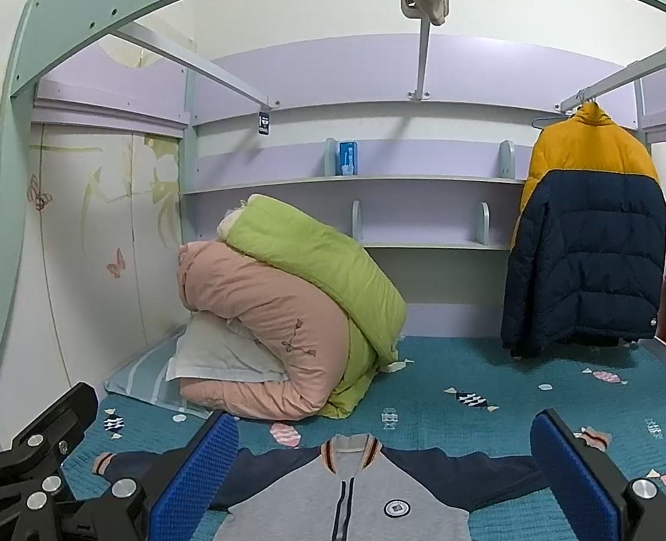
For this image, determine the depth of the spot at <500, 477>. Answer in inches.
~23.5 inches

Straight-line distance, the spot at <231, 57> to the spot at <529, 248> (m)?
~1.377 metres

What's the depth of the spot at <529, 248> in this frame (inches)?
~36.6 inches

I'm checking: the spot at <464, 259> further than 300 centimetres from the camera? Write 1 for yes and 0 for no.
0

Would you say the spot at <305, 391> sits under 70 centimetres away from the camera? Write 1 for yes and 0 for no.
0

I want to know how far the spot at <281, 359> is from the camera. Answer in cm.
~89.3 centimetres

